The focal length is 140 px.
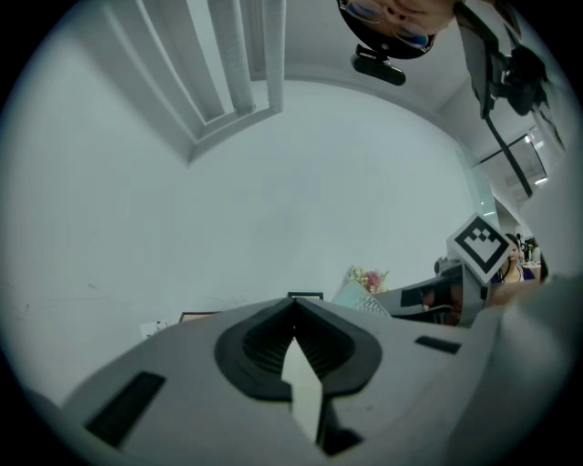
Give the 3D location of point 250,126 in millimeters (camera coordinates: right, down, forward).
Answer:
(-257, -641, 701)

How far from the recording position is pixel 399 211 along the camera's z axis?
641 mm

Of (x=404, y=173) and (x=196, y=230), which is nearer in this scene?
(x=196, y=230)

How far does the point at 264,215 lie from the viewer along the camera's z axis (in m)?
0.614

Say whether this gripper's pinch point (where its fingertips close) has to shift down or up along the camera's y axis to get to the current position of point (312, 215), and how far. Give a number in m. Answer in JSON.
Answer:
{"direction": "up", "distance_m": 0.129}

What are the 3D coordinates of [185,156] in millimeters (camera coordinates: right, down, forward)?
(-626, -441, 619)

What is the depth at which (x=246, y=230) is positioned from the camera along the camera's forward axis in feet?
1.968

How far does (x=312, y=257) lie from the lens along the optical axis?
0.591 metres

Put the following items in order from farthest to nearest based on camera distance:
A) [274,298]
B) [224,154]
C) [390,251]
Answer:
[224,154] → [390,251] → [274,298]

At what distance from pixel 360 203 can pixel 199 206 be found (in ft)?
2.660

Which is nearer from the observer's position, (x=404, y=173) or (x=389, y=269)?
(x=389, y=269)

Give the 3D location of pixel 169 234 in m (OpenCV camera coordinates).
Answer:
(-0.640, 0.014, 0.575)

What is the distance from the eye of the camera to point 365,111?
0.766 m

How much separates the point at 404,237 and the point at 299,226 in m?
0.568

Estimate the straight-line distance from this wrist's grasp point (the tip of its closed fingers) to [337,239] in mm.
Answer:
533

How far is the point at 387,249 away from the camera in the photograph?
23.85 inches

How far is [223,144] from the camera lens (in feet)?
2.220

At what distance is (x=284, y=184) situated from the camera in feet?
2.105

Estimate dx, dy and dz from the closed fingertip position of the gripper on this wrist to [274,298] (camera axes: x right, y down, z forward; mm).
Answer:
(-87, 233, 445)

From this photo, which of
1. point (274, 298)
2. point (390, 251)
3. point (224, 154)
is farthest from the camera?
point (224, 154)

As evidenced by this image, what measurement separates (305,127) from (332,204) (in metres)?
0.511

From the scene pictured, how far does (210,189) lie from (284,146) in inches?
17.95

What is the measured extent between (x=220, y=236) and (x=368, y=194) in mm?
758

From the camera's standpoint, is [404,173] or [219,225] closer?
[219,225]

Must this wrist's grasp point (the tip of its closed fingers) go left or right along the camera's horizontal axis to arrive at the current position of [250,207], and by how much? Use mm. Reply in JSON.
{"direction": "left", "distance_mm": 208}

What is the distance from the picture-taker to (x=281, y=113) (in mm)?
726

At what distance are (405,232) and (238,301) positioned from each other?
35.83 inches
